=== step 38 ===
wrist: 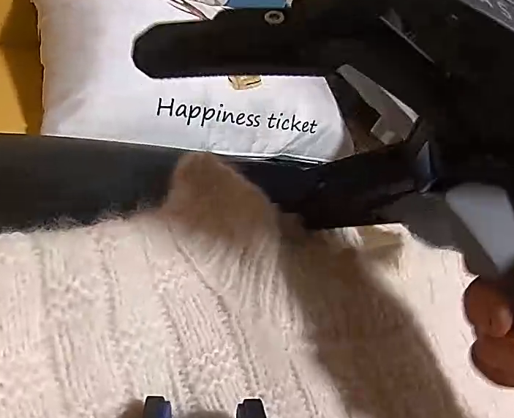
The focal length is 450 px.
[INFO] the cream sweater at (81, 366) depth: 11.0 cm
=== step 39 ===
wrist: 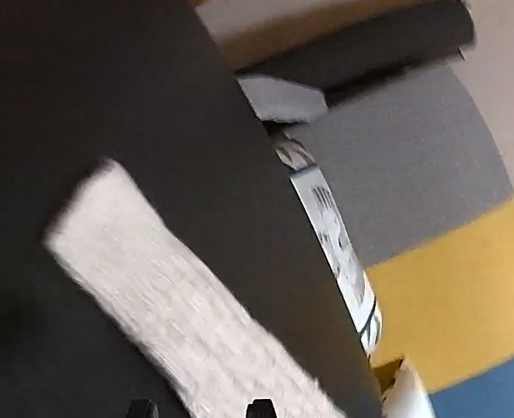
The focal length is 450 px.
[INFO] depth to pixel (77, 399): 15.9 cm
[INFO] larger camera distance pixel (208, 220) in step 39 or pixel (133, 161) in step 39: pixel (208, 220) in step 39
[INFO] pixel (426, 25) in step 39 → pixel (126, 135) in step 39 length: 98.6 cm
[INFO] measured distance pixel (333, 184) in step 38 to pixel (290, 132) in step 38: 48.4 cm
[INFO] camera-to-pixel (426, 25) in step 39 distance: 101.7 cm
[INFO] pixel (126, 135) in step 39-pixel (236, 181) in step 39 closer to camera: pixel (126, 135) in step 39
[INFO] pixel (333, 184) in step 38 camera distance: 19.3 cm
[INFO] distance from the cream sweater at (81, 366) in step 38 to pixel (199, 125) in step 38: 47.4 cm
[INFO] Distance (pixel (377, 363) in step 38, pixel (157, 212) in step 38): 10.7 cm
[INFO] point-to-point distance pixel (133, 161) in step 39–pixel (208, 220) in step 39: 7.6 cm
